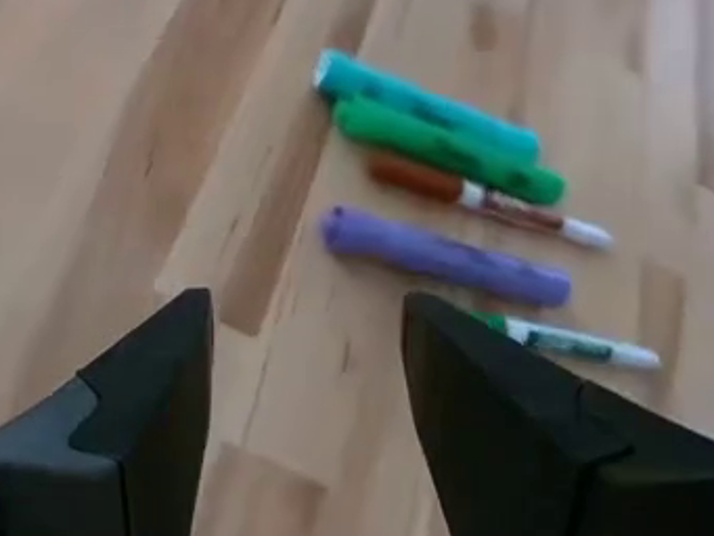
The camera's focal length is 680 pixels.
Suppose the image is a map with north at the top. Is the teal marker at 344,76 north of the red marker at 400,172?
Yes
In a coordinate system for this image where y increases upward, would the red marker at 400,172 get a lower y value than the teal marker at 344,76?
Yes
